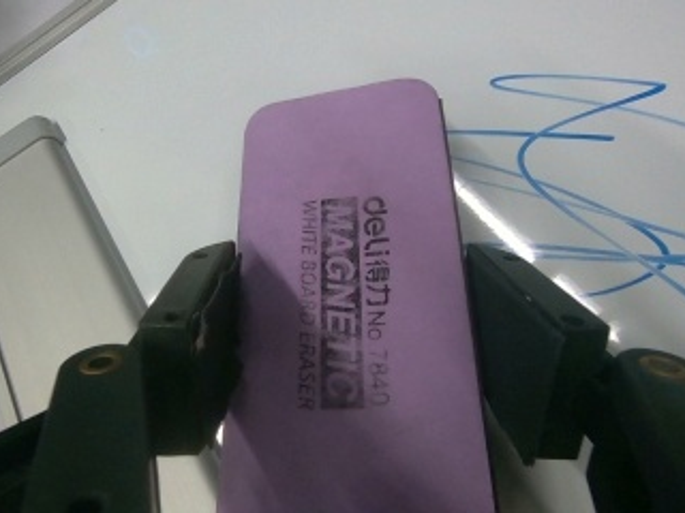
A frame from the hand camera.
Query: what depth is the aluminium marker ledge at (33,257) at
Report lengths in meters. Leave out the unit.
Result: 0.153
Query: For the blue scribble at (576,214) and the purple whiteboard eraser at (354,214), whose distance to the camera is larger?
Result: blue scribble
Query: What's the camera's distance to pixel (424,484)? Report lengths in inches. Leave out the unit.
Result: 2.9
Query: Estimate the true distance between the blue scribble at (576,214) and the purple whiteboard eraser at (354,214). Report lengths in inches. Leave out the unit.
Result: 2.6
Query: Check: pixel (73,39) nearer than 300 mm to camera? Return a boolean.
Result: True
